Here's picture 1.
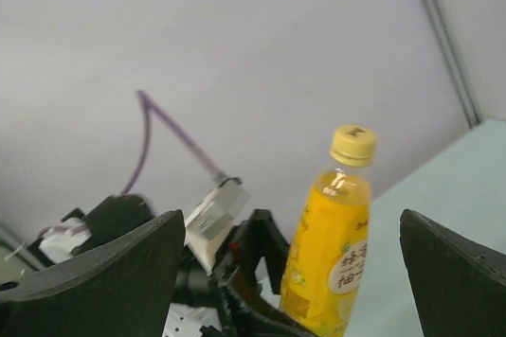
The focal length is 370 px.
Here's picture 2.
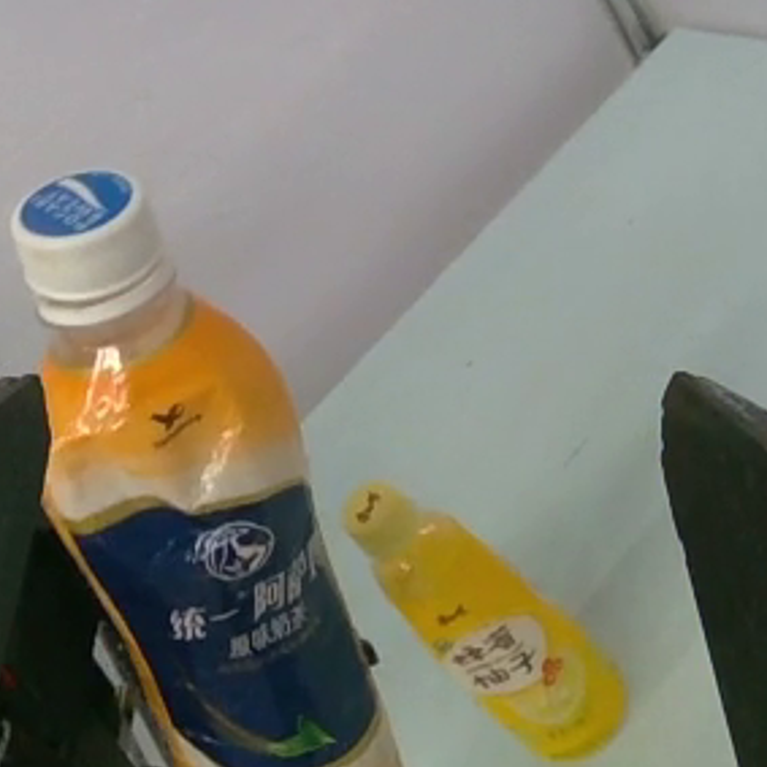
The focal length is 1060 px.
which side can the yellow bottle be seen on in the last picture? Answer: right
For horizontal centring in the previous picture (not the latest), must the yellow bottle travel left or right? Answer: left
